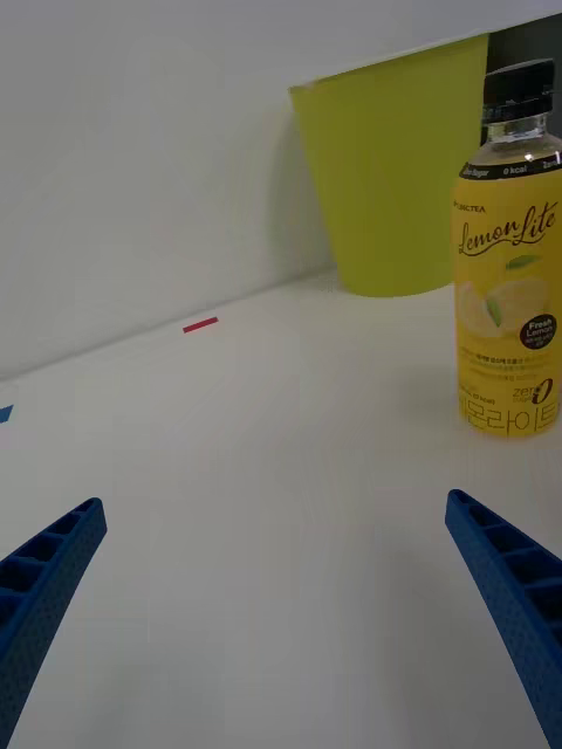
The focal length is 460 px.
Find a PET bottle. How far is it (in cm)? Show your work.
Pixel: (507, 304)
Edges: (506, 68), (506, 435)
Size in the image = 435 − 68 = 367 px
Actual size ≈ 20.3 cm
Distance = focal length × actual size ÷ size in the image = 460 × 20.3 ÷ 367 = 25.4 cm
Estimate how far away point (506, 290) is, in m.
0.246
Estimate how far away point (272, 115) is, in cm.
53.9
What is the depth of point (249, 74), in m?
0.515
